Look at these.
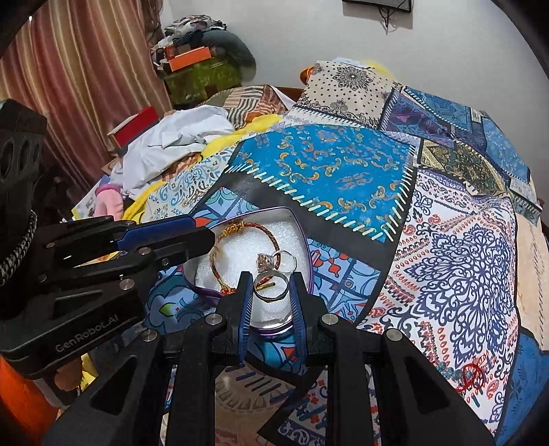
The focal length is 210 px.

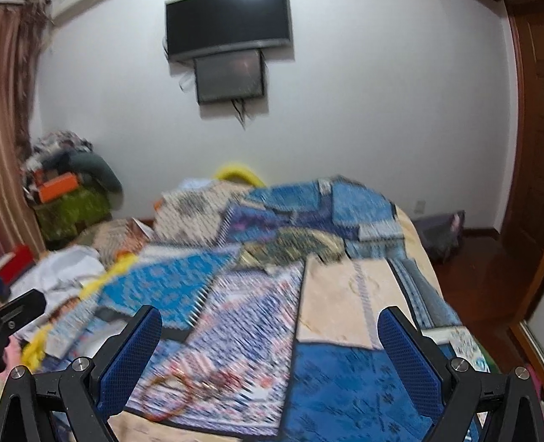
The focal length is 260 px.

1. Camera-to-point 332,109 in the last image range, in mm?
1425 millimetres
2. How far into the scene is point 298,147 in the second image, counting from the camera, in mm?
1543 millimetres
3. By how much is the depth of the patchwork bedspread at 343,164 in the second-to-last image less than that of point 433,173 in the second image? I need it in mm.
1281 millimetres
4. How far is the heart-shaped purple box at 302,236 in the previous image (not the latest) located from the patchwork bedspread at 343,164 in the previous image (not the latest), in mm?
135 millimetres
